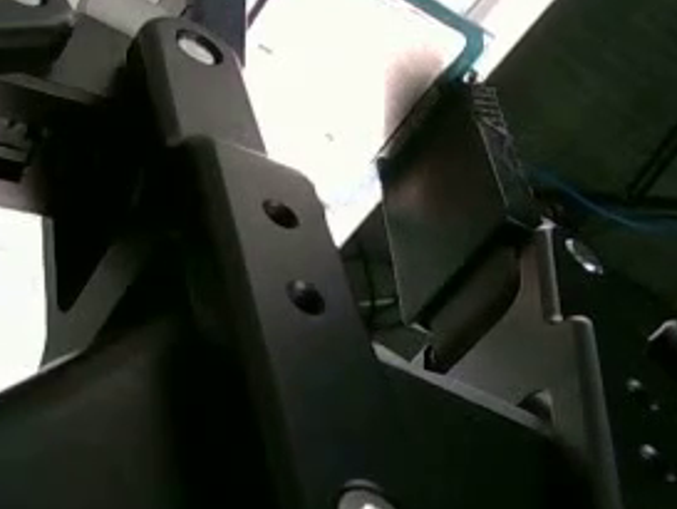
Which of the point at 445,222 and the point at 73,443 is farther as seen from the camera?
the point at 445,222

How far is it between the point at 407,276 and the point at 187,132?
6.1cm

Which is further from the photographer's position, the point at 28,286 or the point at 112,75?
the point at 28,286

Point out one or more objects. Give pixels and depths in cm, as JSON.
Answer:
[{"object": "cpu", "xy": [370, 28], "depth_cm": 14.8}]

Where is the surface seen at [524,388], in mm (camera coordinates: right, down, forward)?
(20, 15, 109)

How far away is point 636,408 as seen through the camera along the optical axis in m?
0.101

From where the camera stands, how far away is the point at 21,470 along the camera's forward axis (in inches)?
2.57

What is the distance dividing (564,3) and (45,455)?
1232 mm

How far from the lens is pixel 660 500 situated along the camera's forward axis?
0.295 ft

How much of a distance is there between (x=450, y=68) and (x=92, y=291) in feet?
0.245

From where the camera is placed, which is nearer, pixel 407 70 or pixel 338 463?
pixel 338 463

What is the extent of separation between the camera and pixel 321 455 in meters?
0.070

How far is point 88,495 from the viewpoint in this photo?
0.219ft

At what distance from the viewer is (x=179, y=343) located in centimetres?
8.2

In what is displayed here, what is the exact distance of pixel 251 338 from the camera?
0.076 metres

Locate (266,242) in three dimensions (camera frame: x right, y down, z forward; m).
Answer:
(-0.006, -0.001, 0.086)

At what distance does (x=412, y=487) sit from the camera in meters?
0.073

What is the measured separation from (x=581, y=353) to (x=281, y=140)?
6.9 centimetres
